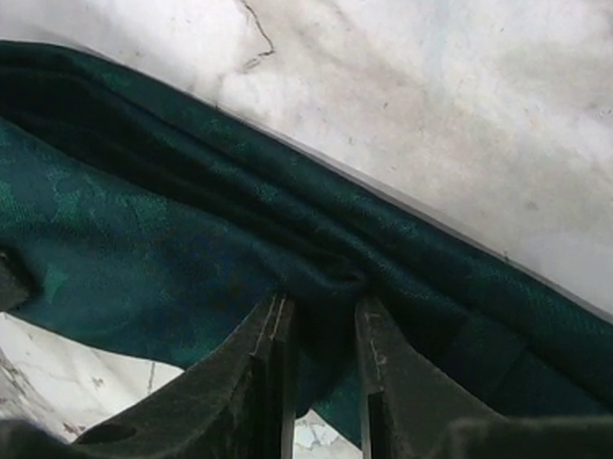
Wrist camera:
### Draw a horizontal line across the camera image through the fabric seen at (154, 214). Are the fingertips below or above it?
below

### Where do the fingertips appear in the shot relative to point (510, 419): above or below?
above

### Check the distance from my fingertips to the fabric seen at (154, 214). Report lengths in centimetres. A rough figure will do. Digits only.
4

